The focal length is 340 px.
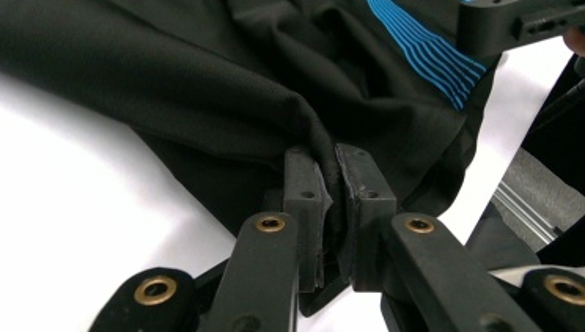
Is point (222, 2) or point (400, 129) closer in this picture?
point (400, 129)

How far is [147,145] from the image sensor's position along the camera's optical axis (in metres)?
0.15

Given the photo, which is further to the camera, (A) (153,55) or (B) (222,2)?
(B) (222,2)

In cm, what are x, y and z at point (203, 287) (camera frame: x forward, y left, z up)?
(6.9, 1.8, -2.4)

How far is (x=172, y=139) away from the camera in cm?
14.0

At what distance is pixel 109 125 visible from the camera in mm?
156

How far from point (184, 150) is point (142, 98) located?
27 mm

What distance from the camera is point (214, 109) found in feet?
0.45

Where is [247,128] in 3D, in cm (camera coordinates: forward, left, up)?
(14.0, 1.8, 1.5)

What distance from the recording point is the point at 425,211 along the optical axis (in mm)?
175

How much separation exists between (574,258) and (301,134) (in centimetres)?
41.8

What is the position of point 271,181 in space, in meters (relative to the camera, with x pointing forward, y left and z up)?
(0.152, 0.009, -0.007)

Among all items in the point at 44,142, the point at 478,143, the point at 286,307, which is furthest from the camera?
the point at 478,143

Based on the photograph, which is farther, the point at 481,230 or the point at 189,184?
the point at 481,230

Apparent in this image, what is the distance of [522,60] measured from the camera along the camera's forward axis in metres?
0.30

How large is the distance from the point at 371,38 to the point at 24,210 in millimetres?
175

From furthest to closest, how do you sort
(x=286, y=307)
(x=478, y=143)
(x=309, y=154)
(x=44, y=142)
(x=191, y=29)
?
(x=478, y=143)
(x=191, y=29)
(x=44, y=142)
(x=309, y=154)
(x=286, y=307)

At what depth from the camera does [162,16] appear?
184 millimetres

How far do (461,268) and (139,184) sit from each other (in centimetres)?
13.0

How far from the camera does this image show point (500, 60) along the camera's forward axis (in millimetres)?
290

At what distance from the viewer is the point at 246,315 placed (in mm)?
52

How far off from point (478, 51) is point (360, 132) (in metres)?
0.06

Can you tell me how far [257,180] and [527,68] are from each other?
0.29m
